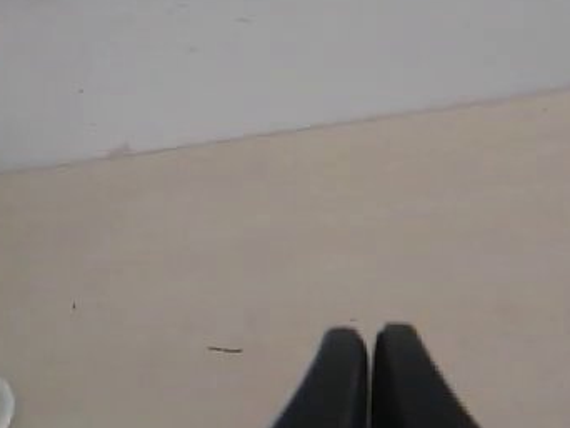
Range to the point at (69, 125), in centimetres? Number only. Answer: 70.5
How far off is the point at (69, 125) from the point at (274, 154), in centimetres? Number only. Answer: 17.1
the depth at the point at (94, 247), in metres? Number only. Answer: 0.635
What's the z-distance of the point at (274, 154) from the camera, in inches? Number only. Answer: 27.0
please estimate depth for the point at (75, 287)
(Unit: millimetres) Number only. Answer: 602
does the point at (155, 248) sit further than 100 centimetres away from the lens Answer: No.
